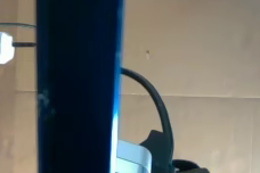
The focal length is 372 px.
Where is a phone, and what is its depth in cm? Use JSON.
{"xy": [79, 54], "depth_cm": 5.3}
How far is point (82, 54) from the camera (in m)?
0.05
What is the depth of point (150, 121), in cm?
100.5
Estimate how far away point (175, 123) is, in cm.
100.3
